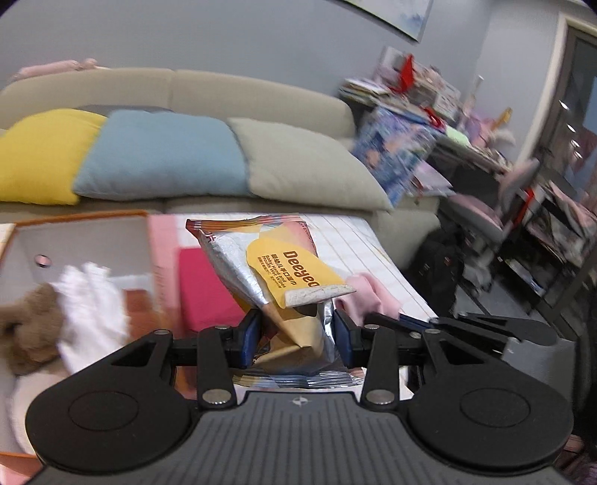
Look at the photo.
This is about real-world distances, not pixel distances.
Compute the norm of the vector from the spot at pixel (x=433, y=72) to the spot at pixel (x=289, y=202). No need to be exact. approximately 1545 mm
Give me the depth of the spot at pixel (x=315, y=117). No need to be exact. approximately 1315 mm
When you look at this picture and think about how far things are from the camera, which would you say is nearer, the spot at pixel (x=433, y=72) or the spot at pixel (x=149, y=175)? the spot at pixel (x=149, y=175)
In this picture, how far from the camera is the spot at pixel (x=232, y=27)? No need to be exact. approximately 1019 mm
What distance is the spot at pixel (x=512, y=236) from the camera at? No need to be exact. approximately 1259 mm
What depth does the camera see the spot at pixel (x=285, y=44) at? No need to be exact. approximately 1179 mm
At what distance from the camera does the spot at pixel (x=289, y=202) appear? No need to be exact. approximately 703 mm
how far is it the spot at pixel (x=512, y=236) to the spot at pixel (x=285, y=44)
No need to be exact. approximately 1645 mm
